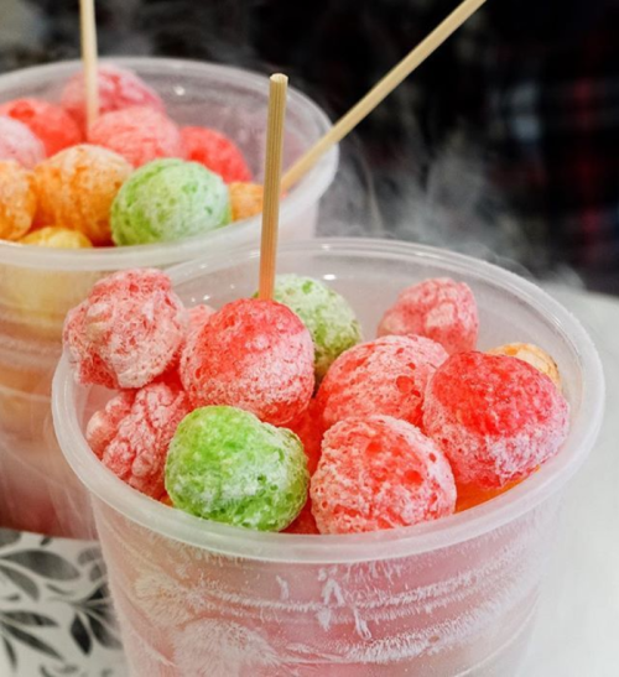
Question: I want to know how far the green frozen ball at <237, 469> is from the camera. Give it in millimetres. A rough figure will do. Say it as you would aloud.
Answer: Two hundred eighty-seven millimetres

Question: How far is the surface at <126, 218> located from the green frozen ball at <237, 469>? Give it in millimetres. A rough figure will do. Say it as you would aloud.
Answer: One hundred sixteen millimetres

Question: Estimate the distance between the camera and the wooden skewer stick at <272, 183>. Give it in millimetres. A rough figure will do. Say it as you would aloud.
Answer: Three hundred eight millimetres

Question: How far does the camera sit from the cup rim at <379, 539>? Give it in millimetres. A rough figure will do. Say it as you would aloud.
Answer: Two hundred eighty millimetres

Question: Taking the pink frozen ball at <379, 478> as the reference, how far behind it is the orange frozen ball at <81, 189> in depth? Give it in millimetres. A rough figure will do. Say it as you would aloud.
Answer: One hundred eleven millimetres

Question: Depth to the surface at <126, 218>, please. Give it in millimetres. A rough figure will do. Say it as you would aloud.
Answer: Three hundred eighty-three millimetres

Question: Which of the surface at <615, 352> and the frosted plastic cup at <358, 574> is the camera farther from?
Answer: The surface at <615, 352>

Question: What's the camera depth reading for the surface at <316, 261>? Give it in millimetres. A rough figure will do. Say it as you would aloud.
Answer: Three hundred seventy-nine millimetres

